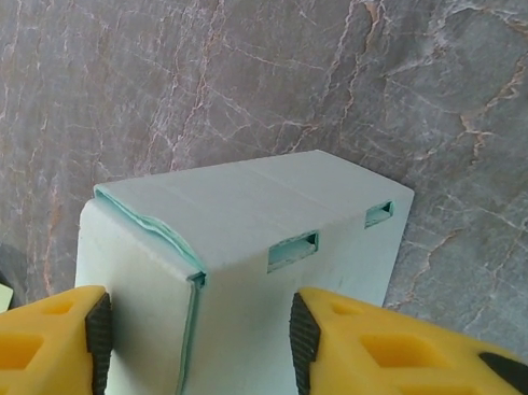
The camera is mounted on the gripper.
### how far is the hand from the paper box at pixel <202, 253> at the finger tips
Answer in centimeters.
About 2.0cm.

